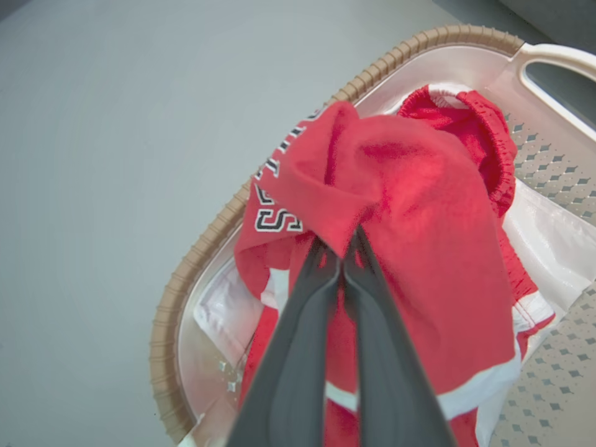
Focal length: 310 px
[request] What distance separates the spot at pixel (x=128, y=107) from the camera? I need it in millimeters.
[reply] 325 millimeters
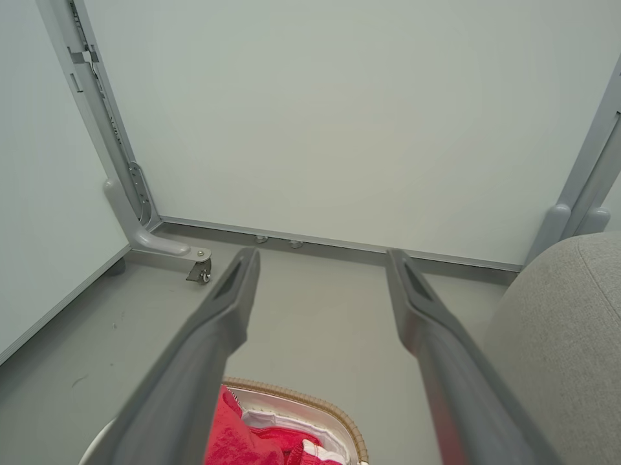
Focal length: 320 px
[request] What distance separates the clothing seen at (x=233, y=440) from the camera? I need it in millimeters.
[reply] 315 millimeters
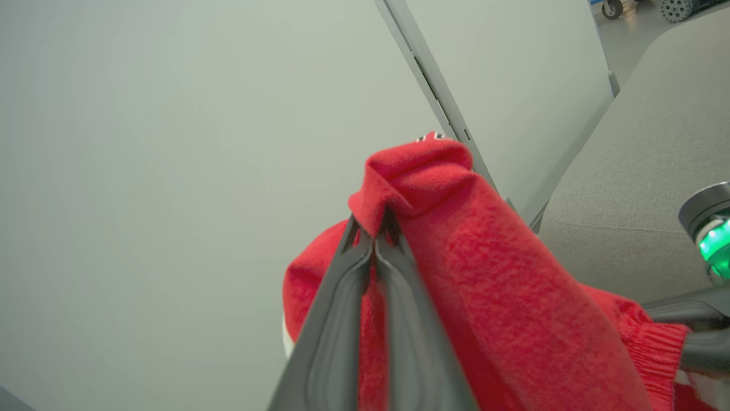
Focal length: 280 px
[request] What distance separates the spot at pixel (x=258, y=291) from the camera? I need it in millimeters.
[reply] 481 millimeters
